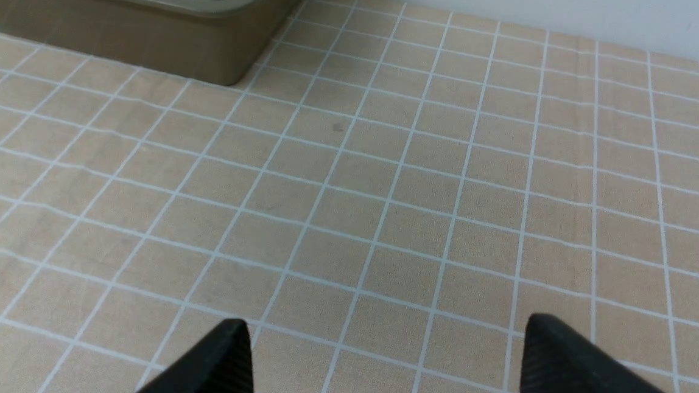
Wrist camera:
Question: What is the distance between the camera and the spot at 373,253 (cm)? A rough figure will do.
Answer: 37 centimeters

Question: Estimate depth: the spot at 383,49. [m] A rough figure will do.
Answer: 0.52 meters

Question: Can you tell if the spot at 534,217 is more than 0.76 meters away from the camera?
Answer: no

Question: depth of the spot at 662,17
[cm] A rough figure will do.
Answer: 51 centimeters

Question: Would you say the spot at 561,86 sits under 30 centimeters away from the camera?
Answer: no

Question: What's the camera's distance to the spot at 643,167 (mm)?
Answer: 427 millimeters

